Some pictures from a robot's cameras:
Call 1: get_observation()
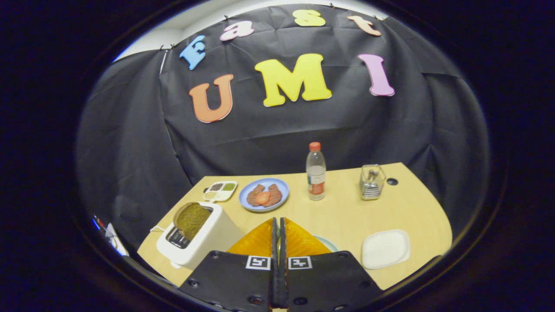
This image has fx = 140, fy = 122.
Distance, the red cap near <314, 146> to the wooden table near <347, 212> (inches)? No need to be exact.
Measured point to point, the red cap near <314, 146> and the wooden table near <347, 212> are 11 in apart.
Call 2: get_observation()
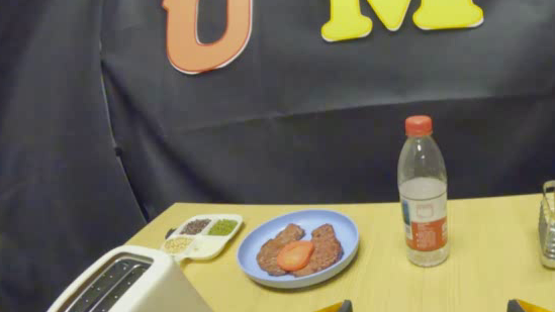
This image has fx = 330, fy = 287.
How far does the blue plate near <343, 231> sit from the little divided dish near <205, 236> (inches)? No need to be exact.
From the little divided dish near <205, 236> to the blue plate near <343, 231> it is 12 in.
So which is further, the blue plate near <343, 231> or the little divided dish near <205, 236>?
Of the blue plate near <343, 231> and the little divided dish near <205, 236>, the one farther from the camera is the little divided dish.
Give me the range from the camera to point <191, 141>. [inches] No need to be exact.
The range from the camera to point <191, 141> is 36 in.
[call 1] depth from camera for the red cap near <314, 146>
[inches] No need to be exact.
Looking through the camera, the red cap near <314, 146> is about 16 in away.
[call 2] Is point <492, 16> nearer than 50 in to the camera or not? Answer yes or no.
yes
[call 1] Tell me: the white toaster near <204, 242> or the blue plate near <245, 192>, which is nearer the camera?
The white toaster near <204, 242> and the blue plate near <245, 192> differ in depth, and the closer of them is the white toaster.
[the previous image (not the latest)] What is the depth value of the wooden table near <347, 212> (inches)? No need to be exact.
The distance from the camera to the wooden table near <347, 212> is 16 in.
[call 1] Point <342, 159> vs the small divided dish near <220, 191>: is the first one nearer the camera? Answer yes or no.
no
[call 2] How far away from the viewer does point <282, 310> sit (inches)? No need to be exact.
The picture puts point <282, 310> at a depth of 16 in.
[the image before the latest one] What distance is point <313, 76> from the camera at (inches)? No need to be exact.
The camera sees point <313, 76> at a depth of 23 in.
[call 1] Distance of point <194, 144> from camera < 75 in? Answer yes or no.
yes
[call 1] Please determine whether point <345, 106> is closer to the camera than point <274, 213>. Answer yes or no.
no
